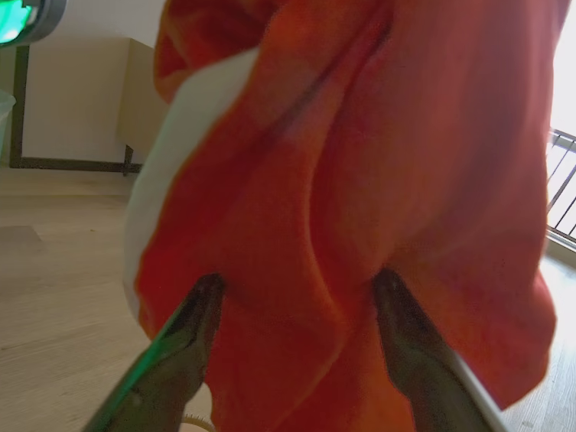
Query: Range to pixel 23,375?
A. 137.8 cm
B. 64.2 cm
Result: B
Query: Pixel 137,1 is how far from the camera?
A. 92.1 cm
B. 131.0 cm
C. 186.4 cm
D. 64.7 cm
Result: B
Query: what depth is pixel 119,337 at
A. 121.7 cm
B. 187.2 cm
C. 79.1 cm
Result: C
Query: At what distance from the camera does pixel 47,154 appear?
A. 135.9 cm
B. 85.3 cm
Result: A
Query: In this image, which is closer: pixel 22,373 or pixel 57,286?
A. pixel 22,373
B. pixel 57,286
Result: A
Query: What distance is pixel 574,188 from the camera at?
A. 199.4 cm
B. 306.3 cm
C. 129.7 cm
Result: B
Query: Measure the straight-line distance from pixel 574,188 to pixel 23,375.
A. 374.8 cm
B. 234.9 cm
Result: A
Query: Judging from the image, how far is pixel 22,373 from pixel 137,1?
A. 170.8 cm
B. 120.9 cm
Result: B
